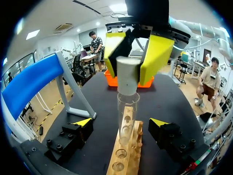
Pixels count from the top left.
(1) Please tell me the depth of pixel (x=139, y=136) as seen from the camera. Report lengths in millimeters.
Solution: 175mm
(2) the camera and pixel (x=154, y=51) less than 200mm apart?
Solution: yes
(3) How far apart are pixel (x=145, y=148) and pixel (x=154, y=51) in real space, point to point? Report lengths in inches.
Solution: 9.8in
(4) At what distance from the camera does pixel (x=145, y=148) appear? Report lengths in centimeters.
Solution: 18.1cm
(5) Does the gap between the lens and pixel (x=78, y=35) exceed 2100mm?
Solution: yes
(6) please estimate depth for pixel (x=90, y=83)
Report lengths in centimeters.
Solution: 53.3cm
